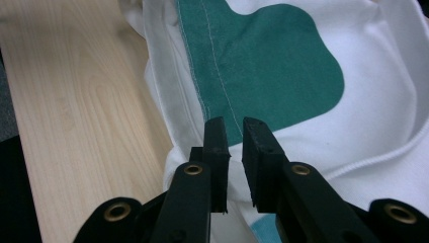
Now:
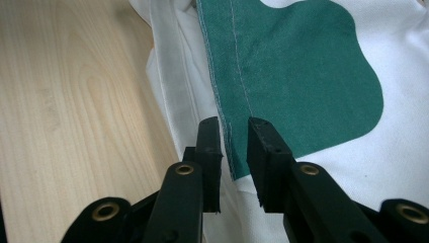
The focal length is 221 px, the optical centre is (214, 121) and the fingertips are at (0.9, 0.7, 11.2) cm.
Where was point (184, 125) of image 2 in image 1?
[177, 117]
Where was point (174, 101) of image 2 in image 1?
[167, 98]
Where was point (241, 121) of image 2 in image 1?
[219, 105]
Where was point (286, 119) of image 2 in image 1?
[259, 104]
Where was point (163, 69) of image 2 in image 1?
[156, 73]
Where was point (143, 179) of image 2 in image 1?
[145, 166]
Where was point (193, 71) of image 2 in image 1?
[184, 73]
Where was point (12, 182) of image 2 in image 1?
[39, 172]
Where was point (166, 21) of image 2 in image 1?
[158, 35]
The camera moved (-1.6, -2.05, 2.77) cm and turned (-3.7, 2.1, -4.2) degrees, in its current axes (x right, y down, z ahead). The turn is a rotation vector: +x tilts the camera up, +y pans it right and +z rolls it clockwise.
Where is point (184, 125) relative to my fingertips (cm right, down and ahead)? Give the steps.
Same point in image 1: (177, 117)
Lens distortion: small
Corrected for the turn = (177, 117) rotated by (3.7, -2.1, 4.2) degrees = (169, 100)
Parallax in y = 100 − 125 = -25 px
Pixels from centre = 100 − 121 = -21 px
Depth = (focal length × move down − pixels from centre × move ahead) / parallax = (221 × (-2.05) − (-21) × 2.77) / (-25) = (-453.05 − (-58.17)) / (-25) = -394.88 / (-25) = 15.8 cm
Right of the camera = (x − centre x) × depth / focal length = (184 − 214) × 15.8 / 221 = -2.1 cm
Down from the camera = (y − centre y) × depth / focal length = (125 − 121) × 15.8 / 221 = 0.3 cm
From the fingertips = (right, down, depth) − fingertips = (-2.1, 0.3, 15.8) − (0.9, 0.7, 11.2) = (-3.0, -0.4, 4.6) cm
Would closing now pinch that exact spot? no
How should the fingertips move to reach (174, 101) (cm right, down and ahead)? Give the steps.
Same point in image 1: (167, 98)
Lens distortion: small
Corrected for the turn = (167, 98) rotated by (3.7, -2.1, 4.2) degrees = (160, 79)
Parallax in y = 79 − 101 = -22 px
Pixels from centre = 79 − 121 = -42 px
Depth = (focal length × move down − pixels from centre × move ahead) / parallax = (221 × (-2.05) − (-42) × 2.77) / (-22) = (-453.05 − (-116.34)) / (-22) = -336.71 / (-22) = 15.3 cm
Right of the camera = (x − centre x) × depth / focal length = (174 − 214) × 15.3 / 221 = -2.8 cm
Down from the camera = (y − centre y) × depth / focal length = (101 − 121) × 15.3 / 221 = -1.4 cm
From the fingertips = (right, down, depth) − fingertips = (-2.8, -1.4, 15.3) − (0.9, 0.7, 11.2) = (-3.7, -2.1, 4.1) cm
Would closing now pinch that exact spot? no
